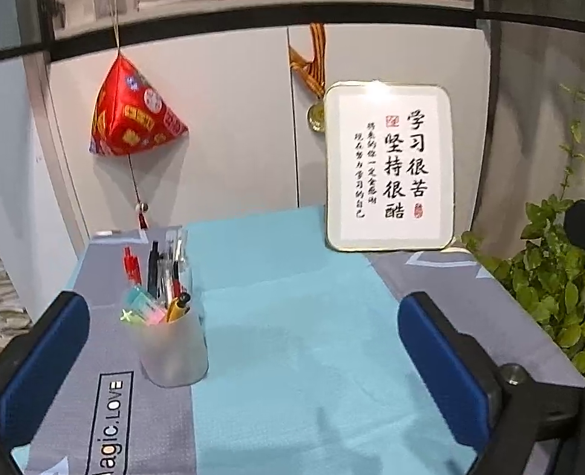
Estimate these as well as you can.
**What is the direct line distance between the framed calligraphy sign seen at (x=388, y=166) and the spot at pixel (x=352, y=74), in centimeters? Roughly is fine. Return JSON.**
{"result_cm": 34}

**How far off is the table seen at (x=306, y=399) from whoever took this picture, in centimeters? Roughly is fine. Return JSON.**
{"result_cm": 34}

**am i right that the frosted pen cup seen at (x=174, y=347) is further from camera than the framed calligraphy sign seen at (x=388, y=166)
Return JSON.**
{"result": false}

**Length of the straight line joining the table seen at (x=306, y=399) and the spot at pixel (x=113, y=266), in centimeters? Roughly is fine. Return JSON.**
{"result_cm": 36}

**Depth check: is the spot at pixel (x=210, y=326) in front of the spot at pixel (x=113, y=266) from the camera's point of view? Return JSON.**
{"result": true}

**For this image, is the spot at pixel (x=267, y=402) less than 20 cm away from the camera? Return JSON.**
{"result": false}

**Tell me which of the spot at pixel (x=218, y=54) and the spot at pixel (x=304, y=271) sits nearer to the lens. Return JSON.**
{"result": "spot at pixel (x=304, y=271)"}

